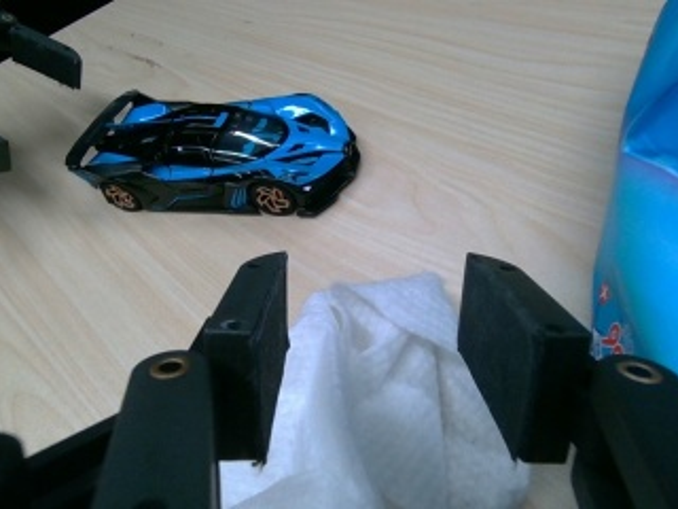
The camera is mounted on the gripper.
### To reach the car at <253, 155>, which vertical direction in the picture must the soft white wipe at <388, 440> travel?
Up

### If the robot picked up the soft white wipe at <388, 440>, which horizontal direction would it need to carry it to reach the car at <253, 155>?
Left

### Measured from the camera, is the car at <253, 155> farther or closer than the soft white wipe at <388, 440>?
Farther

